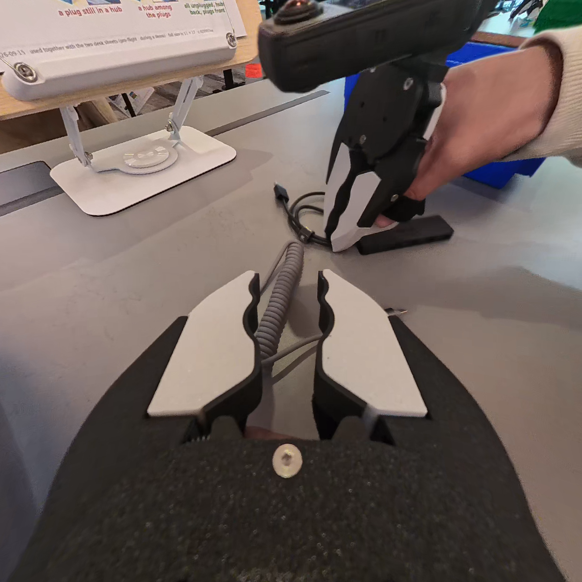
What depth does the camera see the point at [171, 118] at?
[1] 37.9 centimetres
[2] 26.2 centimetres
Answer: 1
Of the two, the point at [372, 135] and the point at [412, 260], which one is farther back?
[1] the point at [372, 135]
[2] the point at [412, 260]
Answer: 2
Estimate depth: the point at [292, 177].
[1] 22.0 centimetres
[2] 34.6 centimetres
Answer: 2
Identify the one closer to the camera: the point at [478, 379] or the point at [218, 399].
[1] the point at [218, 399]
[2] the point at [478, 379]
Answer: 1
